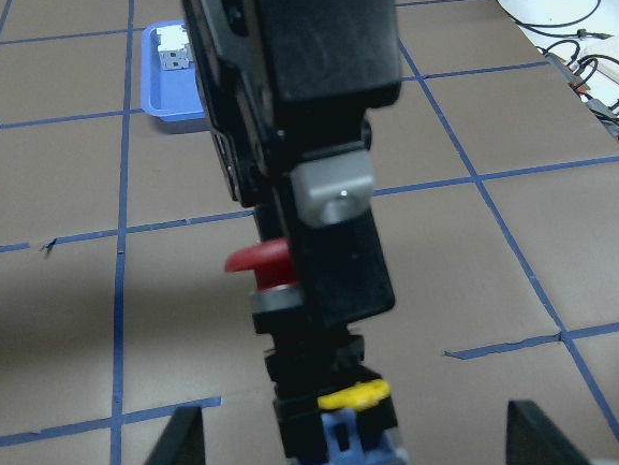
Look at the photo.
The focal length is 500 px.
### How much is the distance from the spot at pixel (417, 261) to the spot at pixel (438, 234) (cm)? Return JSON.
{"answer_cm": 5.2}

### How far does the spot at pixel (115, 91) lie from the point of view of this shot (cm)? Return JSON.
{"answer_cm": 80.8}

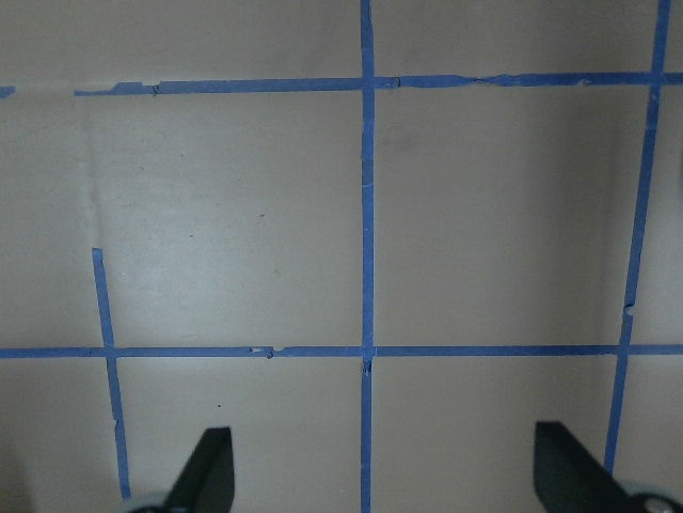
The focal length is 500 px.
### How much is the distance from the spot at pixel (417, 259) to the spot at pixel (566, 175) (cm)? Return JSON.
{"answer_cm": 14.5}

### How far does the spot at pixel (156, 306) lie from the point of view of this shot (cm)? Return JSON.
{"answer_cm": 46.2}

